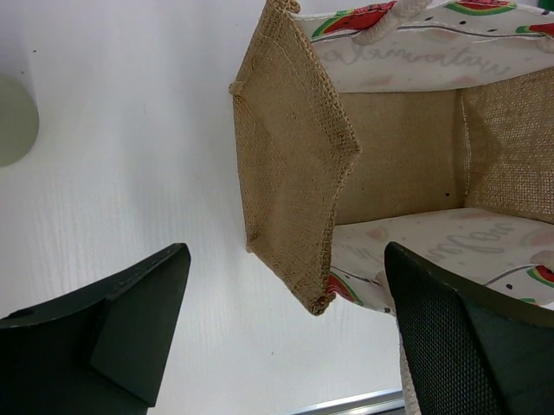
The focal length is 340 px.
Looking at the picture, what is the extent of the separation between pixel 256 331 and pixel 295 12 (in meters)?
0.247

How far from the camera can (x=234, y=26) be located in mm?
270

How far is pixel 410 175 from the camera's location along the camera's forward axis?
312 mm

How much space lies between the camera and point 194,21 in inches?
10.36

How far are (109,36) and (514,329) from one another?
0.297m

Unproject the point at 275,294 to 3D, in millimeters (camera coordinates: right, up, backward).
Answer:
(-5, -75, -294)

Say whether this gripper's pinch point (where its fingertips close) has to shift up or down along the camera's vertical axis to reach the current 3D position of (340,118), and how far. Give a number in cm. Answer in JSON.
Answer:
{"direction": "up", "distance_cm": 5.5}

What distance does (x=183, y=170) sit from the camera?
0.884ft

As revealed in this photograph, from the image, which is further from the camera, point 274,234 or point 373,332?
point 373,332

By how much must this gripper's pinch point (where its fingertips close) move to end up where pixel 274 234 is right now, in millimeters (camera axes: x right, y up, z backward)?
(-5, 1, -76)

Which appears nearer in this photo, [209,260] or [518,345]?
[518,345]

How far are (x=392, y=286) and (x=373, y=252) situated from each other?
10.1cm

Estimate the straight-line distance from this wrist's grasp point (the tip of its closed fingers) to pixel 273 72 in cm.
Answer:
9.0

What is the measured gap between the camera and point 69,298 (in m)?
0.087

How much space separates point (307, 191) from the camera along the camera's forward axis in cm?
17.3

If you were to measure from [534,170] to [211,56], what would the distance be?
10.19 inches

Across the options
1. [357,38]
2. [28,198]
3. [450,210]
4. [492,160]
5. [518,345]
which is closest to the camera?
[518,345]

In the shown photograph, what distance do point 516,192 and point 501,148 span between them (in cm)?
3.7

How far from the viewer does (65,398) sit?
2.86 inches

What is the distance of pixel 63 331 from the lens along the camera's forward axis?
6.9 centimetres

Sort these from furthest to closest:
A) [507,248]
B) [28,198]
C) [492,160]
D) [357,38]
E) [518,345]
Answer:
[492,160] → [28,198] → [507,248] → [357,38] → [518,345]

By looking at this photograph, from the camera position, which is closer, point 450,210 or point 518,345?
point 518,345

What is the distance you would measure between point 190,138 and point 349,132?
16.8 cm

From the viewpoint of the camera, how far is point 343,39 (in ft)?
0.523

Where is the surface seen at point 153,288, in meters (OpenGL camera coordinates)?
(-0.043, -0.027, -0.113)

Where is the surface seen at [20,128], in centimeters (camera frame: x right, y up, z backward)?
(-19.0, 5.8, -24.3)

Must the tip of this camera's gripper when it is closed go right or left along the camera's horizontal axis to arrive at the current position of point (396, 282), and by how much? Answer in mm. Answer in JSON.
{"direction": "right", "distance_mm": 44}
